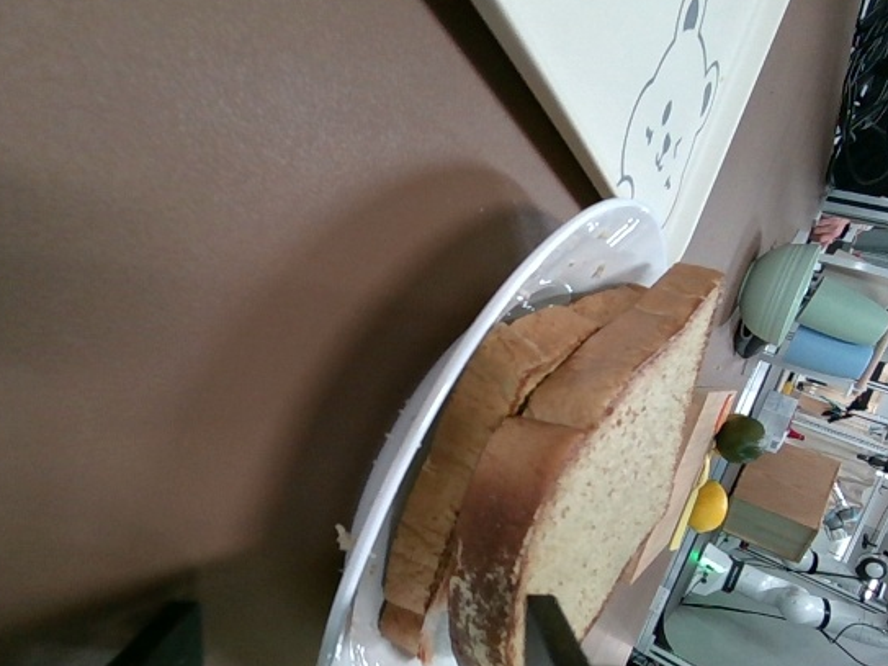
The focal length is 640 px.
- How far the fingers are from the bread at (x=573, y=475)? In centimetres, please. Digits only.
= 6.5
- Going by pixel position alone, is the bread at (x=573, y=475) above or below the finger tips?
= above
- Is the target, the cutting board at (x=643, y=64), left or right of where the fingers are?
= right
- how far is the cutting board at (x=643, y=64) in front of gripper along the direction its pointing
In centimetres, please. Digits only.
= 9.4
